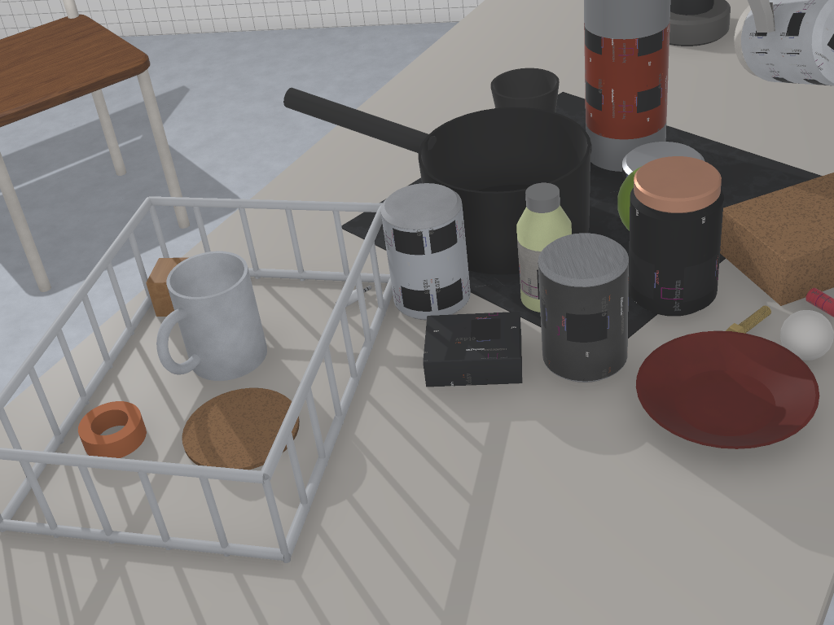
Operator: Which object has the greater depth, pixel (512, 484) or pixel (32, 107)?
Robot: pixel (32, 107)
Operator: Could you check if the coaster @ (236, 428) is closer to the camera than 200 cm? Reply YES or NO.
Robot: YES
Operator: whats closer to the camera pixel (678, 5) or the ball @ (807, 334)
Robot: the ball @ (807, 334)
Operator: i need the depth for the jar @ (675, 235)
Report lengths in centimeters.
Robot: 96.1 cm
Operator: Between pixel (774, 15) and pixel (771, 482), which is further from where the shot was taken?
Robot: pixel (774, 15)
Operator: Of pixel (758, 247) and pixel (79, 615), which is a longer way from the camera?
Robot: pixel (758, 247)
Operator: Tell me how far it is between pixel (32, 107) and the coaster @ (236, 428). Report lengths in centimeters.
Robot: 174.2 cm
